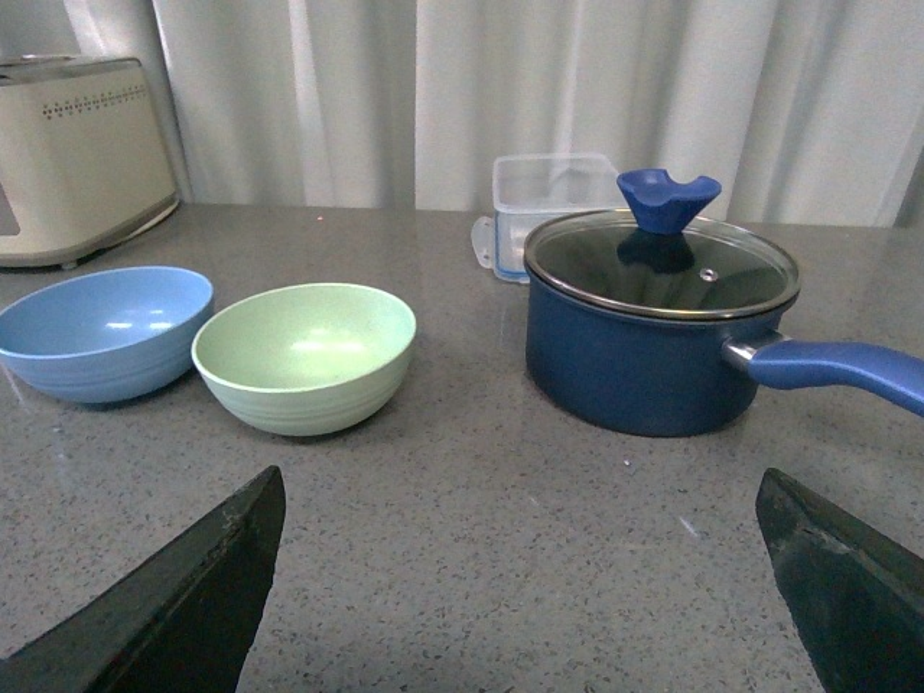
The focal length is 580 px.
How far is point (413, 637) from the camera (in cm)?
23.9
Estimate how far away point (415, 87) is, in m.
0.679
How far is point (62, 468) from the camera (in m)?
0.328
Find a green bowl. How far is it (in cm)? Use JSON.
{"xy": [306, 360], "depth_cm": 40.6}
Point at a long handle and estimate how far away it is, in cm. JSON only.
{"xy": [787, 364], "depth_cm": 27.8}
